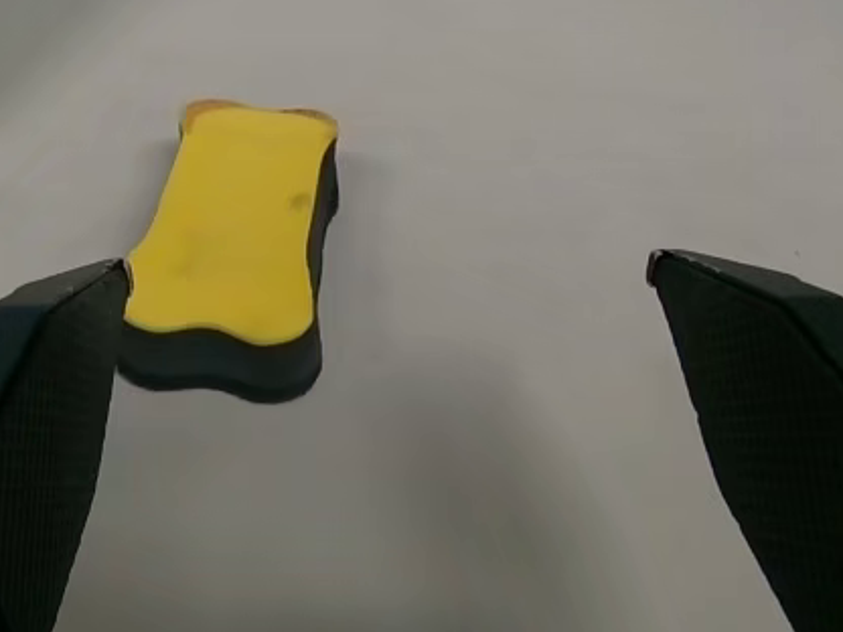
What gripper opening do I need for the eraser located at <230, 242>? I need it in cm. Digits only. 4
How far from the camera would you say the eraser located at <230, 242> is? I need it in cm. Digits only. 16
